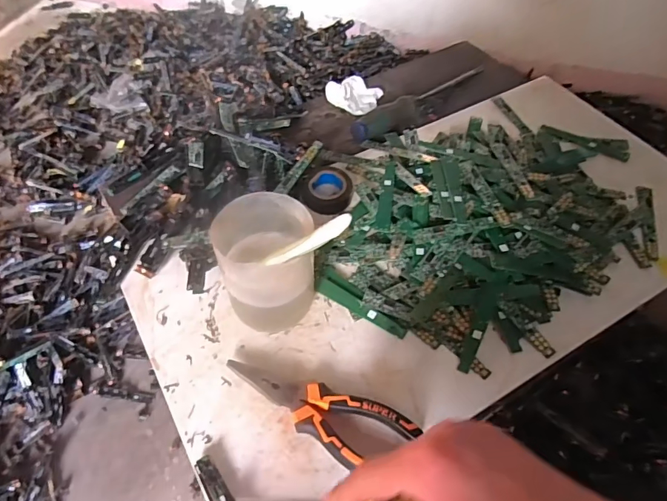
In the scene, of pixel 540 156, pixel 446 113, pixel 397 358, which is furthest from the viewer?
pixel 446 113

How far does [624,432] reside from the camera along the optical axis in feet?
2.061

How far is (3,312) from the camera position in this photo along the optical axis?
0.808 m

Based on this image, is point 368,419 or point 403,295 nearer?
point 368,419

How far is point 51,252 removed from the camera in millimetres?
891

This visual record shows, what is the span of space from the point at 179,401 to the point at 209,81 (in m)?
1.024

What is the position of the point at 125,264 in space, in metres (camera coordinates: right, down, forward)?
(-0.194, 0.013, 0.416)

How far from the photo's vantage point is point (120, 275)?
1.354 feet

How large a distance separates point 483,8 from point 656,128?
483mm

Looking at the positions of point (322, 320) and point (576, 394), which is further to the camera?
point (576, 394)

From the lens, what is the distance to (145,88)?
119.9cm

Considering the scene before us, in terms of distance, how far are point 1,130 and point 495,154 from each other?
3.855 feet

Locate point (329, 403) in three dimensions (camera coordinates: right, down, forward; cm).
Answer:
(-0.4, 11.7, 34.8)

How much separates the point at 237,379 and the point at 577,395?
21.60 inches

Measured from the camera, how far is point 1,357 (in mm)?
740

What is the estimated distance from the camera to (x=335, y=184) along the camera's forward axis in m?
0.487

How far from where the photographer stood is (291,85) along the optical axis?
120.0cm

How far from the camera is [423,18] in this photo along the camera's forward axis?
120.6cm

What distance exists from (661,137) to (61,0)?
175.3 centimetres

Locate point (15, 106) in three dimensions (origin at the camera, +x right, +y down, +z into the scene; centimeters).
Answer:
(-82.7, -37.3, 115.2)

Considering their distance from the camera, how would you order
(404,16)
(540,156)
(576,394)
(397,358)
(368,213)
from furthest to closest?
(404,16) > (576,394) > (540,156) > (368,213) > (397,358)

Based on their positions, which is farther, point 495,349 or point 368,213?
point 368,213

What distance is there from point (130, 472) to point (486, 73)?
81.3cm
